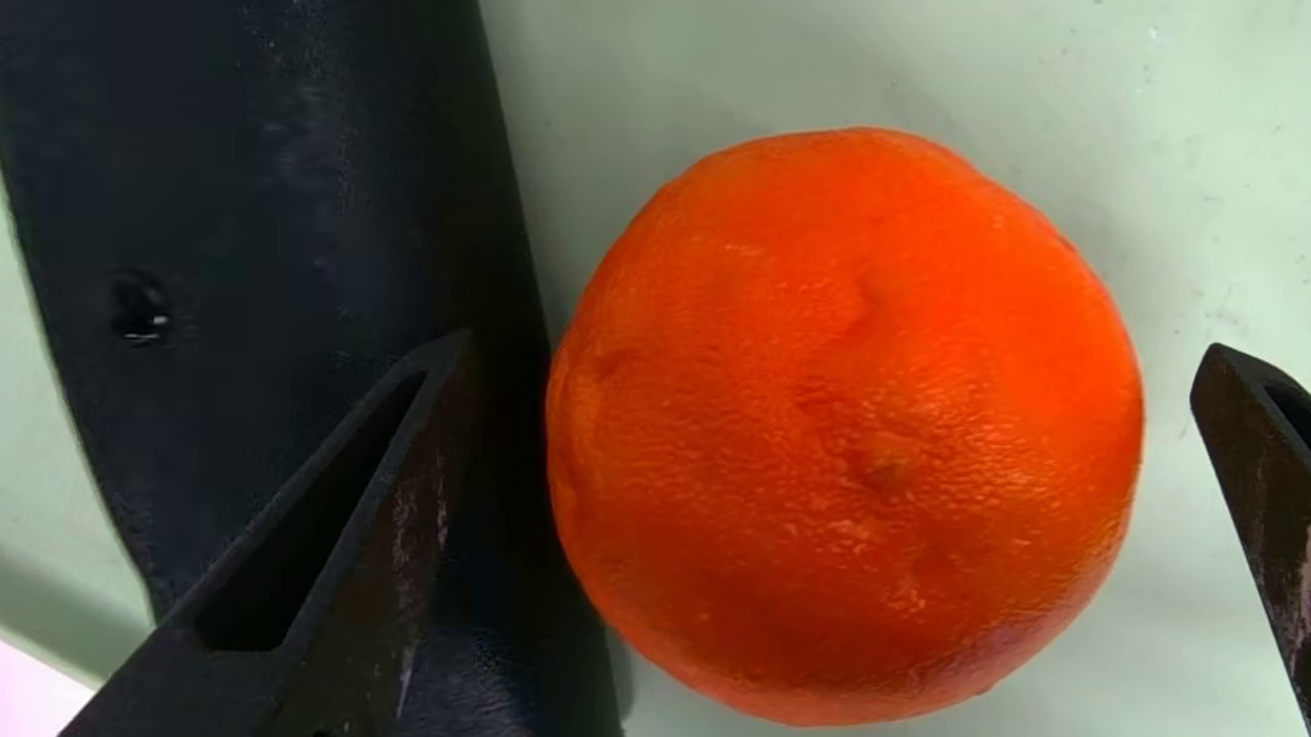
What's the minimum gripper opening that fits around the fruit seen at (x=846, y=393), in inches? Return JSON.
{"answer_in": 2.5}

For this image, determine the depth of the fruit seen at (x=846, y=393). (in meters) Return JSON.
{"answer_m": 0.086}

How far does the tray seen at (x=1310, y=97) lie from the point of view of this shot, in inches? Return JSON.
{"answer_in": 5.8}

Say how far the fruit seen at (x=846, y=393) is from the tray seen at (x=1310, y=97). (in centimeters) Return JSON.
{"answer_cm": 11.3}

